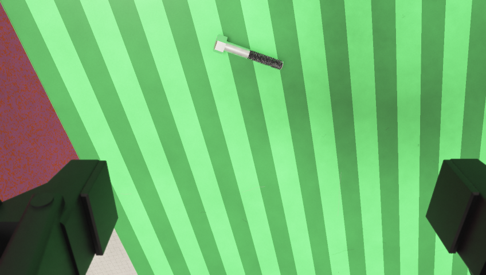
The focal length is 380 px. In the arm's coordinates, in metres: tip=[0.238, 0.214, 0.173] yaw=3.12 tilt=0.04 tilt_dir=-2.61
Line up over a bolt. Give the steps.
Bolt: at (245, 52)
Spot straight below the gripper: (242, 25)
Error right in the image ≈ 0.001 m
Error up in the image ≈ -0.019 m
Image right, in the arm's axes = (cos(yaw), sin(yaw)) = (cos(3.12), sin(3.12)) = (-1.000, 0.022)
Image up, in the arm's axes = (-sin(yaw), cos(yaw)) = (-0.022, -1.000)
Move = error right * image right + error up * image up = 0.001 * (-1.000, 0.022) + (-0.019) * (-0.022, -1.000) = (-0.001, 0.019) m
Target = tip + move = (0.238, 0.214) + (-0.001, 0.019) = (0.237, 0.233) m
Length of the move = sqrt((-0.001)^2 + 0.019^2) = 0.019 m
Lined up to begin with (within 0.02 m)? 0.019 < 0.02, so yes
